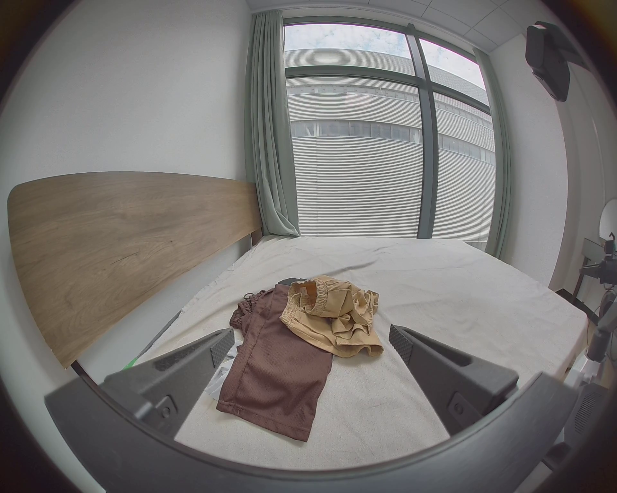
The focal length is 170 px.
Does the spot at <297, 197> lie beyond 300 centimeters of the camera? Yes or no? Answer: No
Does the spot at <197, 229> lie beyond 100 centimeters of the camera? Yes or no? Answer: No
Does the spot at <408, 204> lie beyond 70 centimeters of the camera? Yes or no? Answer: Yes
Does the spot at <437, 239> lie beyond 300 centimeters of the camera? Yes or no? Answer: No
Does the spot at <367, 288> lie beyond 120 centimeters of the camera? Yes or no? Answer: No
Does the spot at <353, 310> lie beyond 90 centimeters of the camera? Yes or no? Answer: No
